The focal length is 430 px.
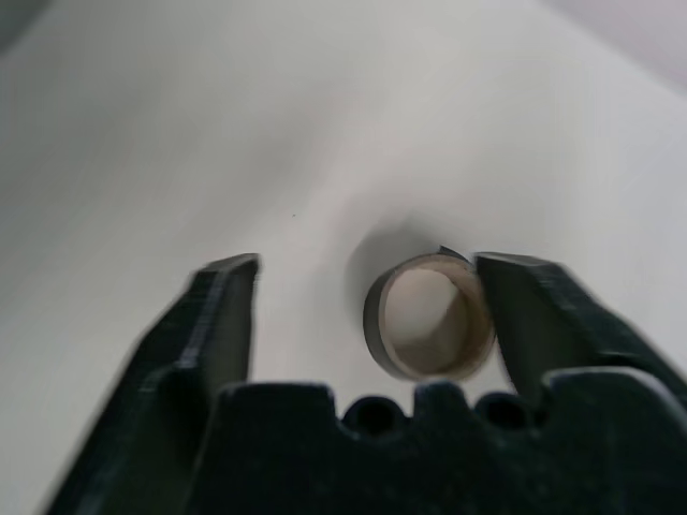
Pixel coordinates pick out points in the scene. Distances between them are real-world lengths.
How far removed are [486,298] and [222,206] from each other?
0.307 feet

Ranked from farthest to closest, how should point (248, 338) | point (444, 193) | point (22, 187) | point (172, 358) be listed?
point (444, 193)
point (22, 187)
point (248, 338)
point (172, 358)

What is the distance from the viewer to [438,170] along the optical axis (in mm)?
177

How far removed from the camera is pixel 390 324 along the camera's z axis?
15.7 centimetres

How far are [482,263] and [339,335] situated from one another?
0.197 ft

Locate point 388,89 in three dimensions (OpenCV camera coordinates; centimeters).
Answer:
(2.0, -7.0, 17.9)

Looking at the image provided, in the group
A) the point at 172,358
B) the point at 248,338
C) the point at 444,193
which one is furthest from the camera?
the point at 444,193

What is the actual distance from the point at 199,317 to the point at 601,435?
6.0cm

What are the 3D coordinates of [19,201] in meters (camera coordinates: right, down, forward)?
(-0.103, -0.017, 0.136)

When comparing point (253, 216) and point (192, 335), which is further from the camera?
point (253, 216)

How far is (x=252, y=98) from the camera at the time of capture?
163mm

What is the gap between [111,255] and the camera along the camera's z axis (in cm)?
13.9

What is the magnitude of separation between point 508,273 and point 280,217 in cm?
9.0

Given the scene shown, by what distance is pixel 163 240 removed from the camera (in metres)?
0.144

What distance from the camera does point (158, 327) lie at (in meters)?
0.068

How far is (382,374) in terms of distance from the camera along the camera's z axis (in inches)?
5.98

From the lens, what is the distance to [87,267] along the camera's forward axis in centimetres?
13.7

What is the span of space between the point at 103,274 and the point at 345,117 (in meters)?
0.105

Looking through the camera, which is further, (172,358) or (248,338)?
(248,338)

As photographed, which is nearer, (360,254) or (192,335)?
(192,335)

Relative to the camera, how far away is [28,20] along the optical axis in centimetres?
14.7

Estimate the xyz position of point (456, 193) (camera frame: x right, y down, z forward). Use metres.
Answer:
(0.048, -0.026, 0.177)

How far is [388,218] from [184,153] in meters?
0.079
